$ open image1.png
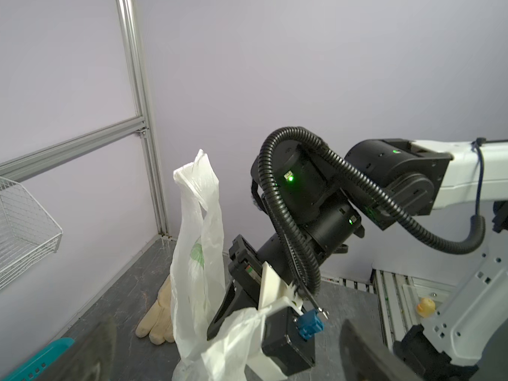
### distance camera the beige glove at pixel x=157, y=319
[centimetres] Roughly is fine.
60

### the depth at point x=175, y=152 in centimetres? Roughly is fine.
82

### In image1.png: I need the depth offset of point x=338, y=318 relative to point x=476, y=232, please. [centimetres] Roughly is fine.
38

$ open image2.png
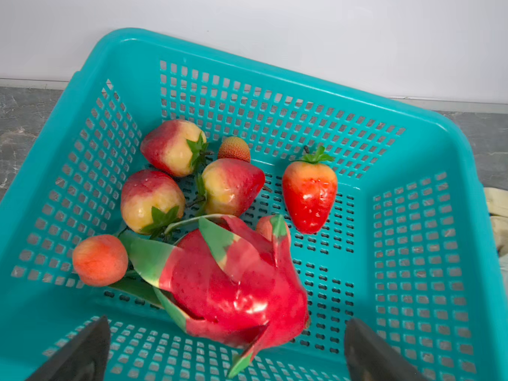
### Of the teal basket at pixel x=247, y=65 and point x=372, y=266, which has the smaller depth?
teal basket at pixel x=247, y=65

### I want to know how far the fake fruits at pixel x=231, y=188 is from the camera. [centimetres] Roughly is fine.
24

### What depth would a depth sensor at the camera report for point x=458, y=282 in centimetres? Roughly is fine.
23

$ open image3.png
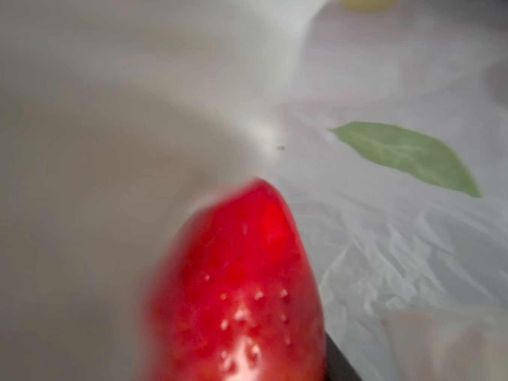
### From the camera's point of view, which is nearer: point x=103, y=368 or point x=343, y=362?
point x=343, y=362

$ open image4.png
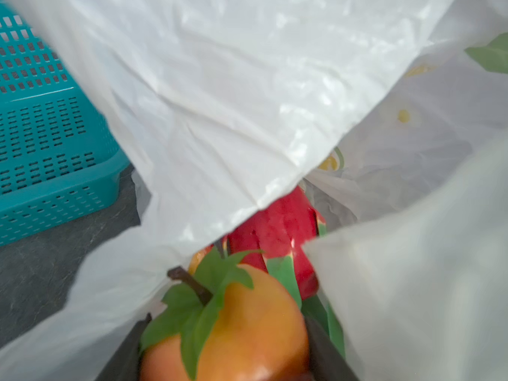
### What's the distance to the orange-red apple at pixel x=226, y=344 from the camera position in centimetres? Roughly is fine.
6

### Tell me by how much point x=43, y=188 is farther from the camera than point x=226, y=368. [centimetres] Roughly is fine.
10

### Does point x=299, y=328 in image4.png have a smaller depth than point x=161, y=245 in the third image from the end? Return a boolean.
True

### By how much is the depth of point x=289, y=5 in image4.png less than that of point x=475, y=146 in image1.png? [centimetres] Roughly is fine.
22

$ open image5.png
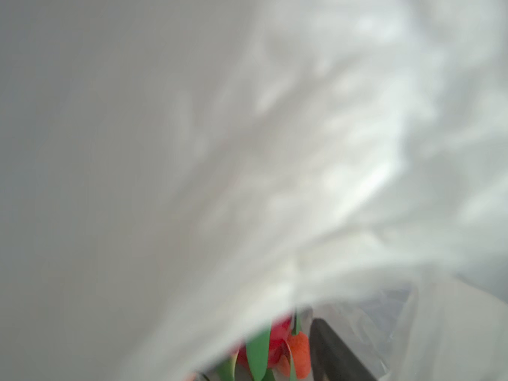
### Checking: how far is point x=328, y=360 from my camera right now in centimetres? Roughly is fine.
8

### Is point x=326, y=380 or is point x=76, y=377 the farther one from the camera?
point x=76, y=377

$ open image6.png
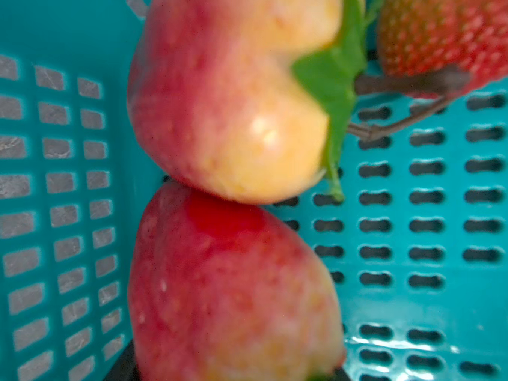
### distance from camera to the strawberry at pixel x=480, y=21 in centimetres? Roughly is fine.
6

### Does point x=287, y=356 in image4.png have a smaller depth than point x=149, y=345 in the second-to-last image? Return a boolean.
True

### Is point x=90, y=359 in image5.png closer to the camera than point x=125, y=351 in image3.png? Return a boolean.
False

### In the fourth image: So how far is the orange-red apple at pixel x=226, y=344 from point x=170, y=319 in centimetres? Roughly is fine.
2

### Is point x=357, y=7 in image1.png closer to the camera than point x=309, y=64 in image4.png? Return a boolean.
False

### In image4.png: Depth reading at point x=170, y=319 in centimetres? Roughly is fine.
7

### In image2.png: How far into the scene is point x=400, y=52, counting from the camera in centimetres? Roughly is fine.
37

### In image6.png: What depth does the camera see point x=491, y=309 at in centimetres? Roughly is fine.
9

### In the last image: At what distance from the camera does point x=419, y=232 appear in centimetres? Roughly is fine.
9

